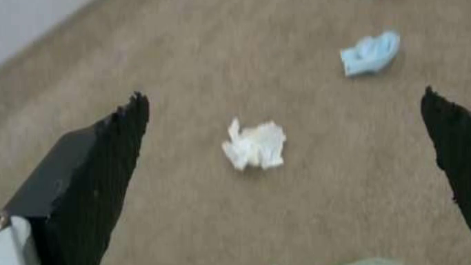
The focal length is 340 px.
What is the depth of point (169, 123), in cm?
64.0
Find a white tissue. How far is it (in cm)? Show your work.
Position in the image: (256, 146)
Edge pixels: (223, 142), (282, 148)
Size in pixels = √((282 - 223)² + (148 - 142)²) = 59 px
Physical size ≈ 10.2 cm
Distance from the camera = focal length · physical size / size in pixels = 340 · 10.2 / 59 = 58.8 cm
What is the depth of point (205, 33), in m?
0.821
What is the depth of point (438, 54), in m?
0.707
